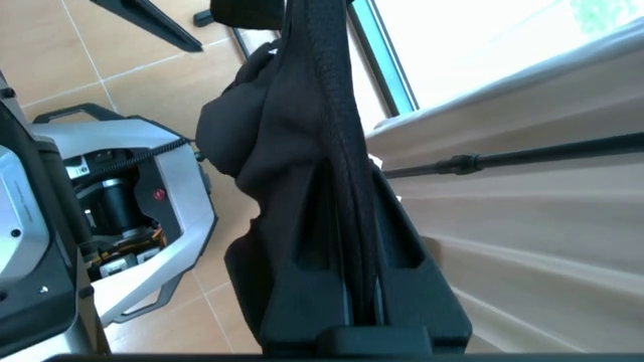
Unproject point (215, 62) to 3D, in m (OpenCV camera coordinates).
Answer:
(-0.377, -0.439, 1.175)

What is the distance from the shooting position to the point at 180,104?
114.3 centimetres

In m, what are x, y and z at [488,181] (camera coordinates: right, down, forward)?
(0.423, -0.005, 0.810)

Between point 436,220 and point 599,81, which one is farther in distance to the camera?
point 436,220

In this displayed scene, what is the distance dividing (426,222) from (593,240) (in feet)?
1.92

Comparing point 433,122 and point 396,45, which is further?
point 396,45

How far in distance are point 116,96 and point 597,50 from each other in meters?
1.25

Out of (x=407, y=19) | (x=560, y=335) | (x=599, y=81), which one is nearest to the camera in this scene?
(x=599, y=81)

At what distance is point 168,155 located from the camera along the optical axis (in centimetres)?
90.5

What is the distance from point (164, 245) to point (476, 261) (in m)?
0.93

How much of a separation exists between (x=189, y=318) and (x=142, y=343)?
6.64 inches

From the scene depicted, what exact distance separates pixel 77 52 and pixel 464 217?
4.400ft

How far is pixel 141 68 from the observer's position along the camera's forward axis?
3.630ft

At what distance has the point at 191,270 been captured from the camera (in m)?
1.16

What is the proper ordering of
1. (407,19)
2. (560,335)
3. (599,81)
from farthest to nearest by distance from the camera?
(407,19) > (560,335) > (599,81)

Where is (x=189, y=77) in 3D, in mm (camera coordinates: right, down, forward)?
(-463, -377, 1151)

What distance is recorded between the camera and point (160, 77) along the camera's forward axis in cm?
112.4

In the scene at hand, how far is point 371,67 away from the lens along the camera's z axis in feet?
4.43

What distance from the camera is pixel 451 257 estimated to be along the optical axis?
1109mm

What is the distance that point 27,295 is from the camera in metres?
0.32

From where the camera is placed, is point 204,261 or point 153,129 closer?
point 153,129

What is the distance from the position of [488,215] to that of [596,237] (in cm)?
26.7

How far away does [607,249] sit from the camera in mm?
595
